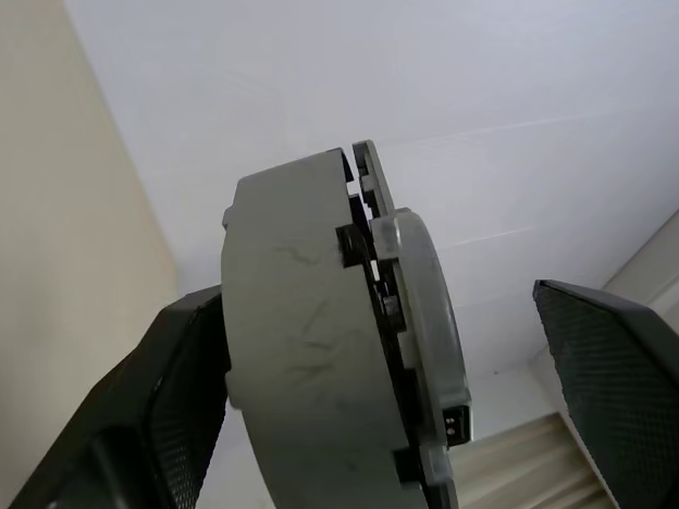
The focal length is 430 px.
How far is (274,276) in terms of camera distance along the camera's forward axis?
78mm

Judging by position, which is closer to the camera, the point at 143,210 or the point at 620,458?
the point at 620,458

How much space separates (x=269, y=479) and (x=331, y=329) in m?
0.027

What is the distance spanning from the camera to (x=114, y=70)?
21.00 inches

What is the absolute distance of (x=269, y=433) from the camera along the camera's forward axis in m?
0.070

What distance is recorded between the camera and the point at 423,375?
0.068 meters

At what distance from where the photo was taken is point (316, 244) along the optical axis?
79 millimetres

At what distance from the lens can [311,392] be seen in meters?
0.071

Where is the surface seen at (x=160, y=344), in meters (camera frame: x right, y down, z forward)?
(-0.028, 0.014, 0.067)

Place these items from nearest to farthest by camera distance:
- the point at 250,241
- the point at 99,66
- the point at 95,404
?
the point at 95,404 < the point at 250,241 < the point at 99,66

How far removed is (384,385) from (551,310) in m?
0.044

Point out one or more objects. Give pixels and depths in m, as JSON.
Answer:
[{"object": "lid", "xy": [422, 351], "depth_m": 0.068}]

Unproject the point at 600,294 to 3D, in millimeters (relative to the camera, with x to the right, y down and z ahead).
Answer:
(50, 8, 81)

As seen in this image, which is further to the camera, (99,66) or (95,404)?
(99,66)

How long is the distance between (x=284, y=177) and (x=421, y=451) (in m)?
0.061

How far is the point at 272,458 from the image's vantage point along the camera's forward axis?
0.070 metres

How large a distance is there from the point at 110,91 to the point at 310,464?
61.5 cm

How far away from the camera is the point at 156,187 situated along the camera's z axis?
0.681 meters
